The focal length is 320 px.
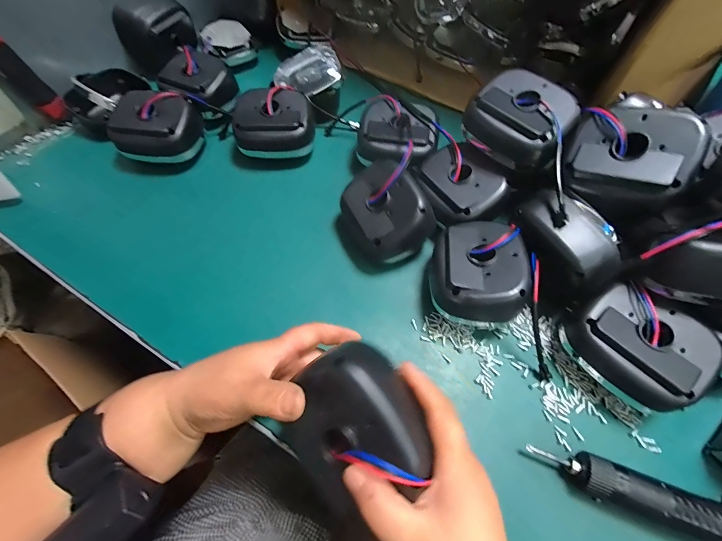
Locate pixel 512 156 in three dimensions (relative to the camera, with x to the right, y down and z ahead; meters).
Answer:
(0.176, -0.132, 0.374)

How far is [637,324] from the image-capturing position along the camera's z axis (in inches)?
11.98

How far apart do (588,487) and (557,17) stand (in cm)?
64.7

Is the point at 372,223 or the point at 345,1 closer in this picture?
the point at 372,223

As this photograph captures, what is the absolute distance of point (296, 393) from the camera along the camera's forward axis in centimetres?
20.8

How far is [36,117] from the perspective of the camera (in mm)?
520

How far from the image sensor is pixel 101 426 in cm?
23.5

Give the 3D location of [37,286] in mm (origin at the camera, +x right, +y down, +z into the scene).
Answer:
(-746, 37, 742)

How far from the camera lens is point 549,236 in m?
0.33

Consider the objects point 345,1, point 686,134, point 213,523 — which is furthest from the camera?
point 345,1

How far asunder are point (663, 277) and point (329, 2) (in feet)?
2.42

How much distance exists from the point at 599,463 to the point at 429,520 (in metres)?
0.19

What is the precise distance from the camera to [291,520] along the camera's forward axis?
38.8cm

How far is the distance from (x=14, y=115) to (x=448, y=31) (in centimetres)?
72.5

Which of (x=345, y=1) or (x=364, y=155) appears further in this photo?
(x=345, y=1)

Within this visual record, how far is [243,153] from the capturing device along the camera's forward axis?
18.71 inches

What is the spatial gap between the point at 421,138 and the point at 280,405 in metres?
0.37

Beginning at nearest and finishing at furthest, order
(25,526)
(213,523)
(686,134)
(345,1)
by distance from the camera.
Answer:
(25,526) → (686,134) → (213,523) → (345,1)

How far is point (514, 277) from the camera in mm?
316

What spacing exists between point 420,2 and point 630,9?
32.7 cm

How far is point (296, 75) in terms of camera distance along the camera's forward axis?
52.2 centimetres

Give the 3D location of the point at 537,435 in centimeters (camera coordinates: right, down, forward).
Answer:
(17.3, 16.3, 31.6)
